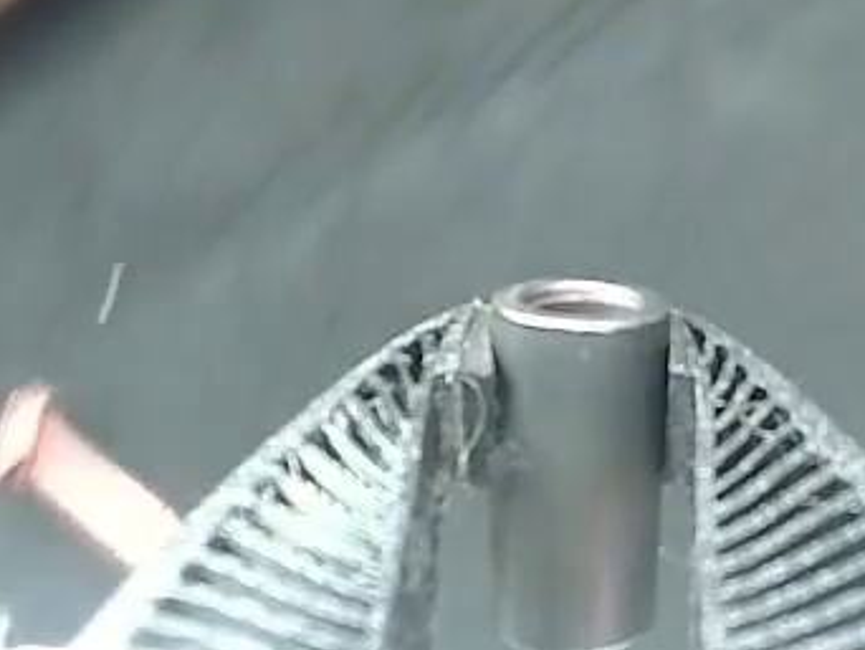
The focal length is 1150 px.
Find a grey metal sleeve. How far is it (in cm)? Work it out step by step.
Position in the image: (577, 489)
Opposite edges: (502, 466), (666, 469)
Size in pixels = sqrt((666 - 502)^2 + (469 - 466)^2) = 164 px
Actual size ≈ 1.8 cm
Distance = focal length * actual size / size in pixels = 1150 * 1.8 / 164 = 12.6 cm
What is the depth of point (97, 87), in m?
0.306
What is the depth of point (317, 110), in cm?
29.0
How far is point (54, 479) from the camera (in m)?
0.272
